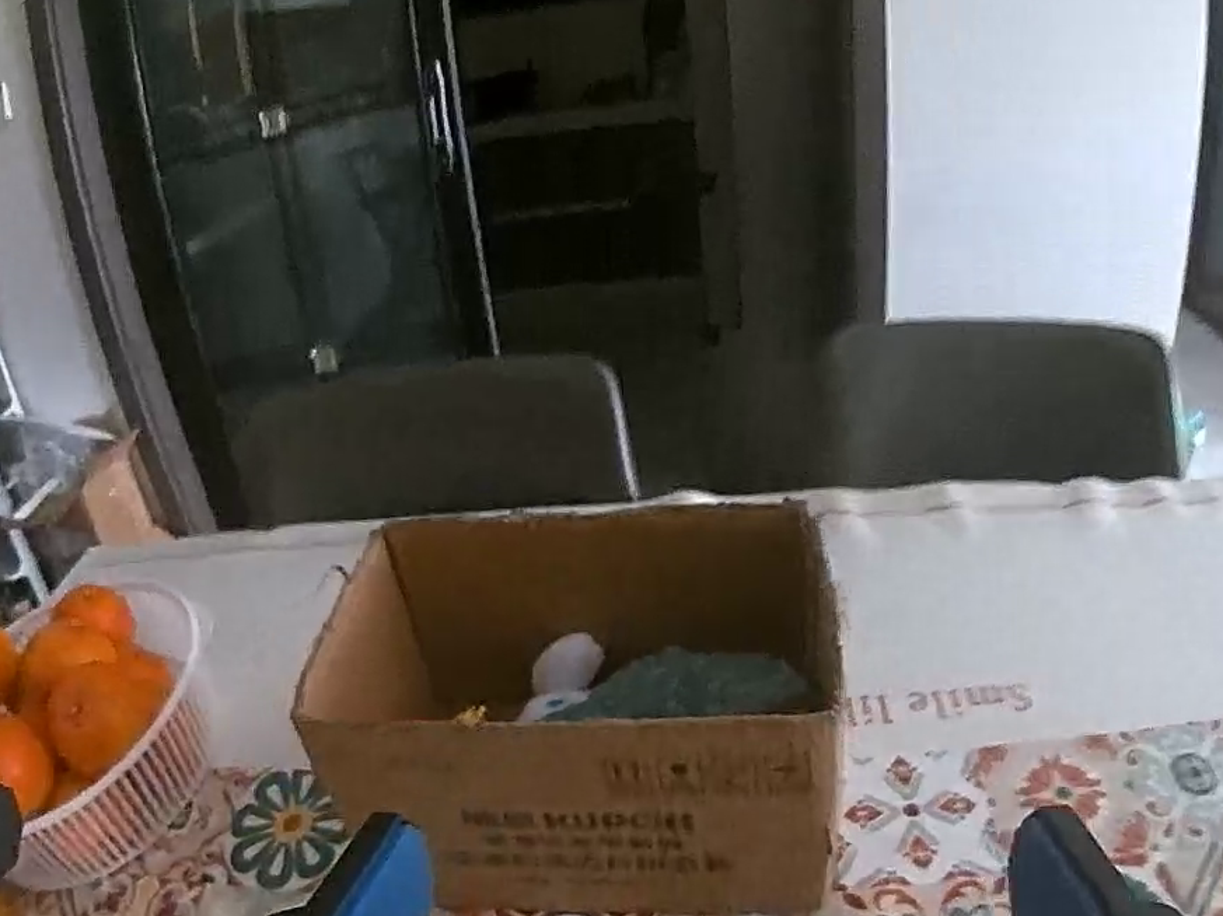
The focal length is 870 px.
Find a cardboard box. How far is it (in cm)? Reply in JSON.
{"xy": [706, 813], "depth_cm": 35.7}
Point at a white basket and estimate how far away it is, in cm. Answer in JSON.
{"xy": [123, 813], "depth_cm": 42.4}
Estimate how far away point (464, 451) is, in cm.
73.2
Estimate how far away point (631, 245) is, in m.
3.138
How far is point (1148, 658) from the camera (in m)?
0.545
